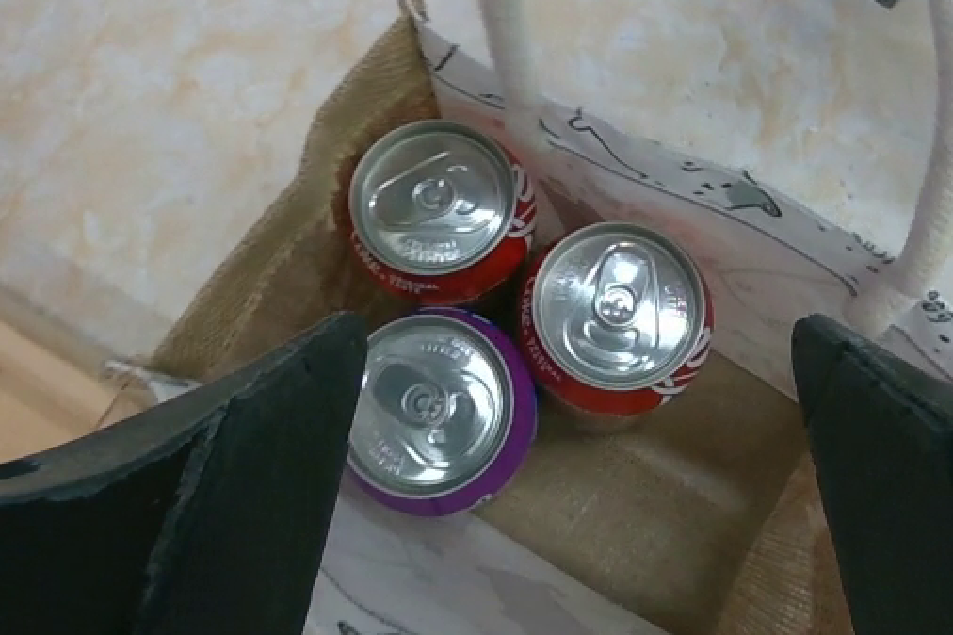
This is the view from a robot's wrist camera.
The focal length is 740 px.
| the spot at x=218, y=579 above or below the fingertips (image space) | below |
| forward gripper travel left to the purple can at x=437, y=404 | 2.2 centimetres |
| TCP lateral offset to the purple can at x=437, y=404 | left: 4.2 centimetres |
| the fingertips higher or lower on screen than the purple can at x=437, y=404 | higher |
